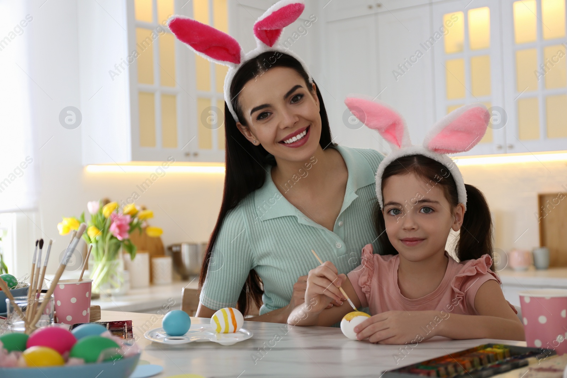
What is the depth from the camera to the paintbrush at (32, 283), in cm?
113.7
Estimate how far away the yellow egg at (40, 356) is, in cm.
70.0
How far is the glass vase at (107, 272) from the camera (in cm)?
273.4
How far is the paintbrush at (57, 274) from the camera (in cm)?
101.3
